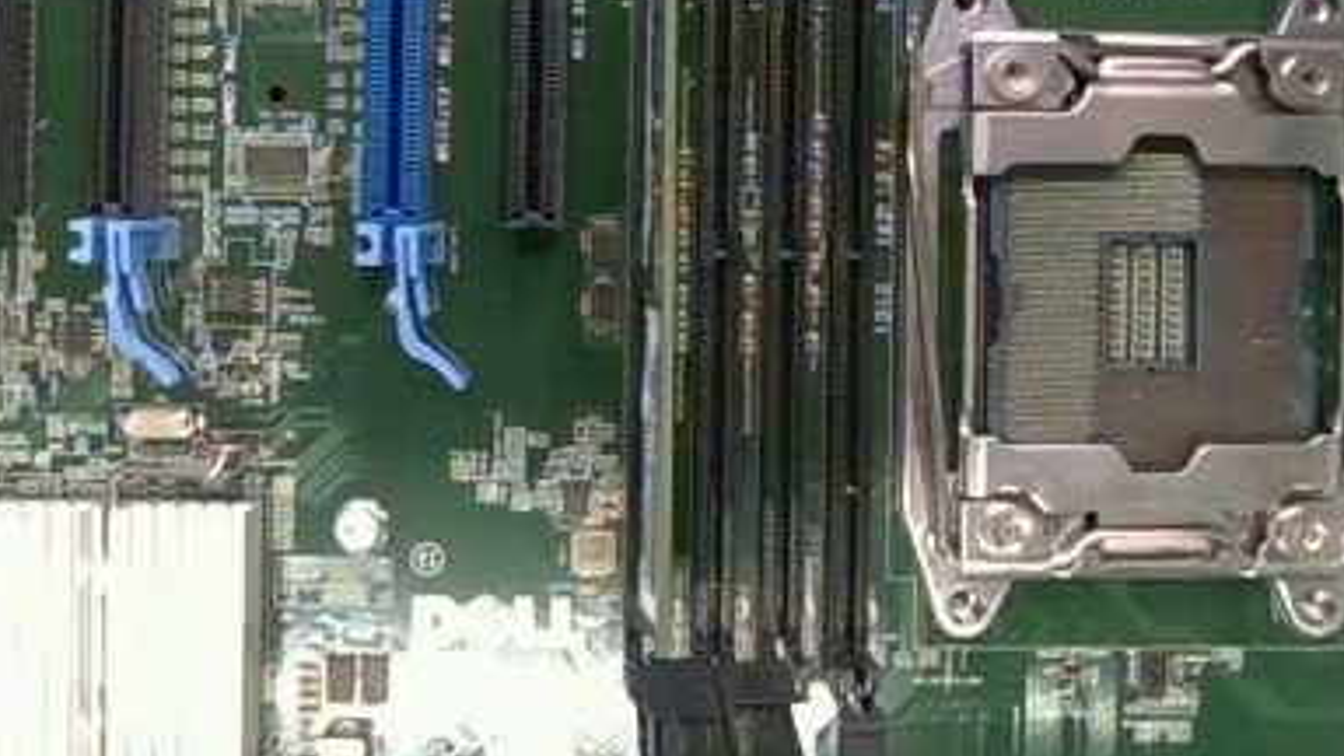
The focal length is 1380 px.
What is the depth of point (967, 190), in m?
0.213
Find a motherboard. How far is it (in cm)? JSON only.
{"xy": [708, 8], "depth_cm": 21.6}
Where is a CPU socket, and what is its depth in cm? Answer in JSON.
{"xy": [1160, 376], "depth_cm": 21.6}
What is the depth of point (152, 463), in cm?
21.2
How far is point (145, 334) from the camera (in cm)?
21.2
